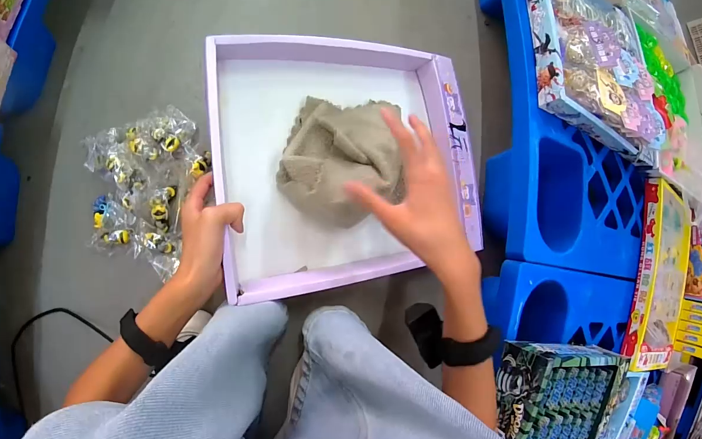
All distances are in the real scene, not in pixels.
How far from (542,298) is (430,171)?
0.330m

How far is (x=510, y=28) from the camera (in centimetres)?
43.6

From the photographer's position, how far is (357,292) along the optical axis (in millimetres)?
513

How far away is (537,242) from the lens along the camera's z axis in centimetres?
40.9

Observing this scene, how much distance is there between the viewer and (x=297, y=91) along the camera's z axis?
16.12 inches

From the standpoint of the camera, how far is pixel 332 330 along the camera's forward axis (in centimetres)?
32.3

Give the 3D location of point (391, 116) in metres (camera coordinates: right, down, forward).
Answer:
(0.040, -0.097, 0.329)

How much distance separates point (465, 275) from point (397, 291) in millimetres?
201

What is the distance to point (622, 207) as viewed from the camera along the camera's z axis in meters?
0.468

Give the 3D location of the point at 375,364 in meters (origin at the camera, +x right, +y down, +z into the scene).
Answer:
(0.020, 0.102, 0.242)

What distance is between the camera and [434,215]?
1.001ft

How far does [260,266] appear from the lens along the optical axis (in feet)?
1.275

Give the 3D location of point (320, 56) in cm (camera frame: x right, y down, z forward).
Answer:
(-3.3, -20.7, 42.5)

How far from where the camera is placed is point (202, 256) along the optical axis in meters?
0.301

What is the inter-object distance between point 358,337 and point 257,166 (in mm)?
213

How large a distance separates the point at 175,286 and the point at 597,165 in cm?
57.6

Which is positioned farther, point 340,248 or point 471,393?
point 340,248

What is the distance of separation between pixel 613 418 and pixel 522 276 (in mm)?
372

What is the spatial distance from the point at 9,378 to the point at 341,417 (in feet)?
1.663
